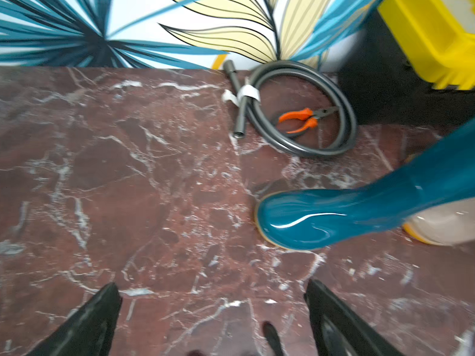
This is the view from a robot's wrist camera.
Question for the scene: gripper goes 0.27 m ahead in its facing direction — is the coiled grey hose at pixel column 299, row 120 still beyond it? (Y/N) Y
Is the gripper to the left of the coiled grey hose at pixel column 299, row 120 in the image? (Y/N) Y
